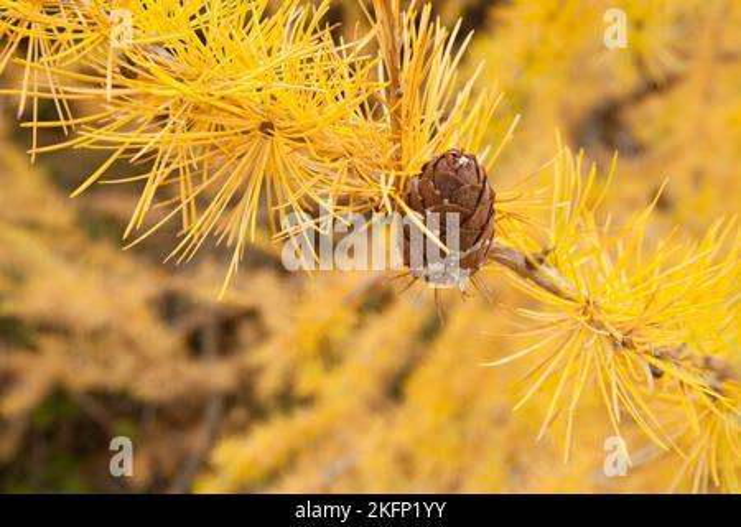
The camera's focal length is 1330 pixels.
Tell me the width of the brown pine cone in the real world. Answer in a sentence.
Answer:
The brown pine cone is roughly 2.0 centimeters across.
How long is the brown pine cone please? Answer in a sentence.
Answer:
In the real world, the longest dimension of the brown pine cone is about 3.1 centimeters.
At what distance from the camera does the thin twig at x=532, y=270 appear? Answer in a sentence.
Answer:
The thin twig at x=532, y=270 has a depth from the camera of 32.5 centimeters.
